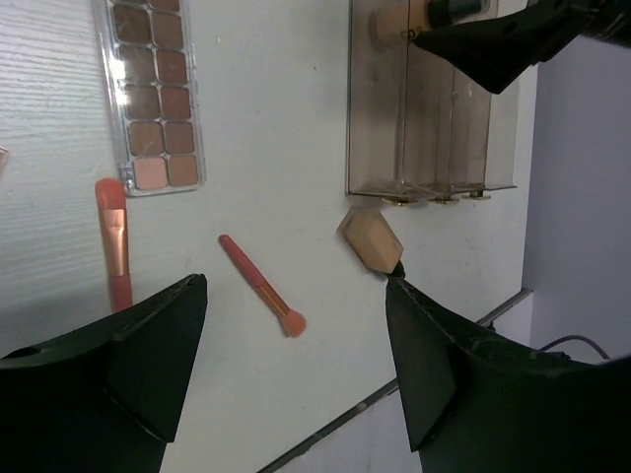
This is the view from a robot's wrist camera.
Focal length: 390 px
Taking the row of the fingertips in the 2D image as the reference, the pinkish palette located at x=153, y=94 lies above it.
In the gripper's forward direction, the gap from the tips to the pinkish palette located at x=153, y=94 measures 134 mm.
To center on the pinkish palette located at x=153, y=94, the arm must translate left.
